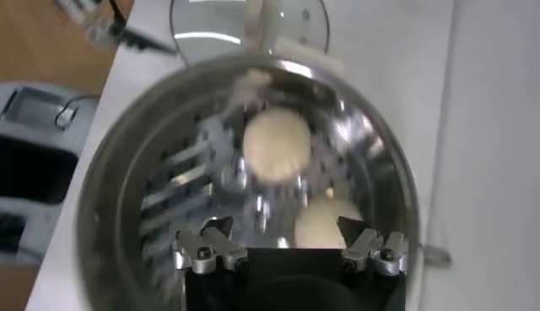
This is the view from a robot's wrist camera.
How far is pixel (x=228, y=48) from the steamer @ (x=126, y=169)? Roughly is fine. 29 cm.
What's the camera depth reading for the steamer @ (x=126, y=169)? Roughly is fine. 27 cm.
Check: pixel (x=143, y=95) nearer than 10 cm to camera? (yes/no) No.
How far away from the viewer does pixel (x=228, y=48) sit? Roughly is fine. 47 cm.
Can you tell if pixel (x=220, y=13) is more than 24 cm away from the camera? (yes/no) Yes.
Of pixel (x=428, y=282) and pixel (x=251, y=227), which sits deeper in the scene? Pixel (x=428, y=282).
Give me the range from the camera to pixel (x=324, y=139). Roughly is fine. 32 cm.
